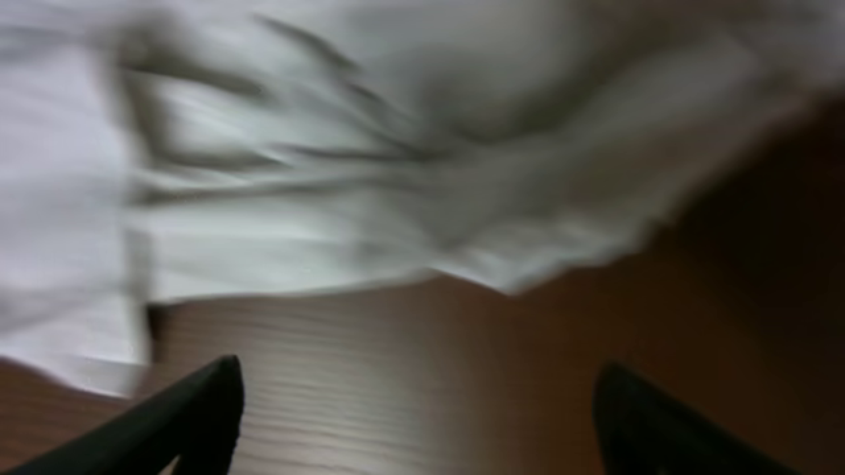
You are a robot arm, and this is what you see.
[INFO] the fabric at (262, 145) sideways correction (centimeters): left: 6.4
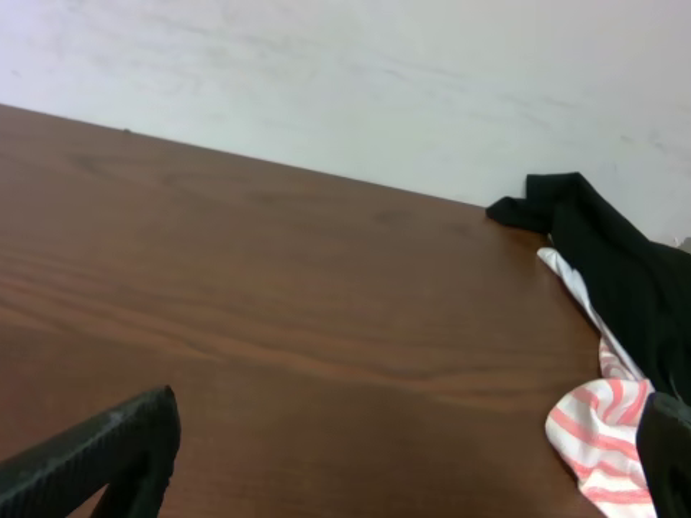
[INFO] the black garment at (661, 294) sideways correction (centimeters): right: 22.5
